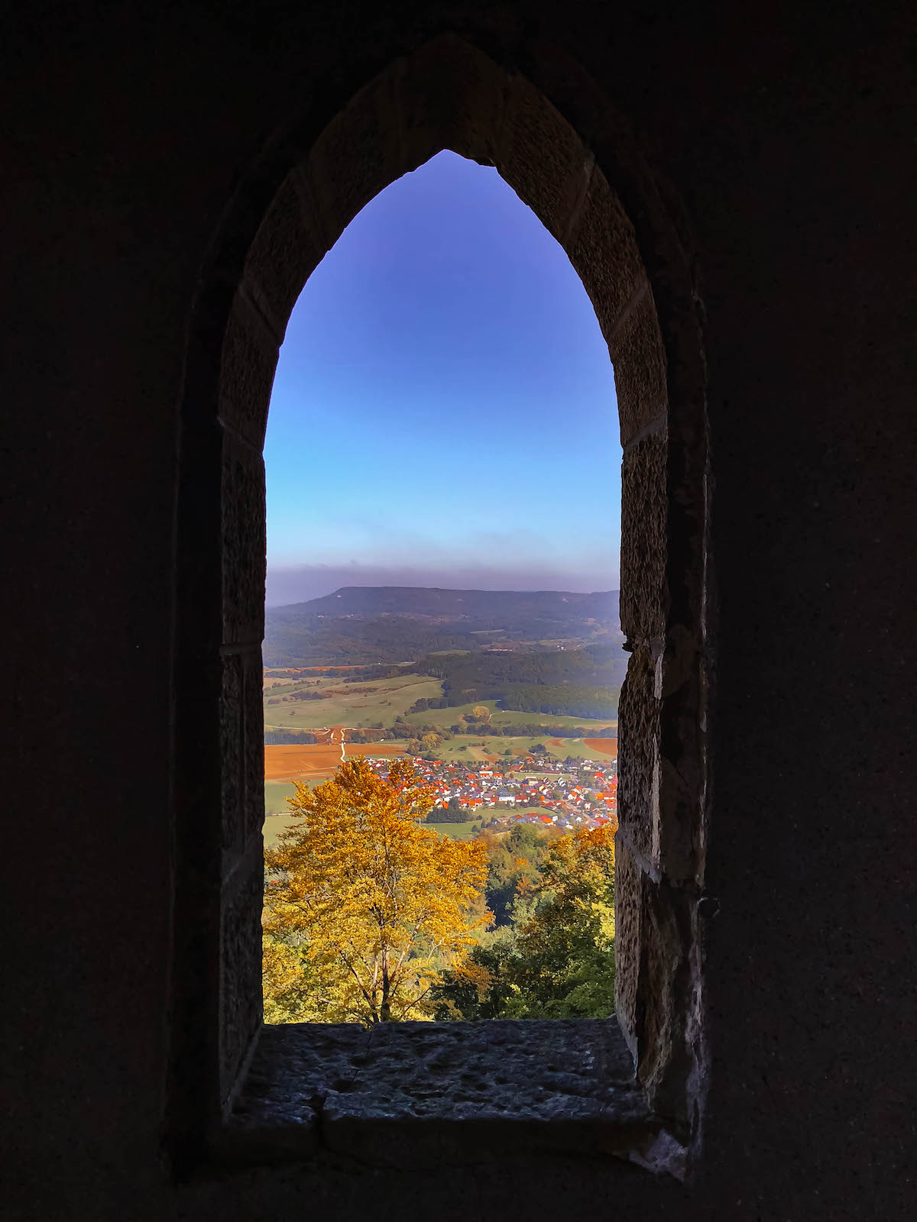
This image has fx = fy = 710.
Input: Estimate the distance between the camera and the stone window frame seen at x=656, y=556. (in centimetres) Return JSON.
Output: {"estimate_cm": 105.8}
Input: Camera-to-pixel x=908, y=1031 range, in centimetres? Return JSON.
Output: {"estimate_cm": 100.5}
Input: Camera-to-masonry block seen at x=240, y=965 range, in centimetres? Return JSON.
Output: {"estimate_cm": 110.3}
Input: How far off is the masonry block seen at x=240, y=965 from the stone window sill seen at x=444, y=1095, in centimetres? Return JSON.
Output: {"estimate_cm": 36.9}
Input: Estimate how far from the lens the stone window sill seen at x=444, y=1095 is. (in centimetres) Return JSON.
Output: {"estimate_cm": 107.9}
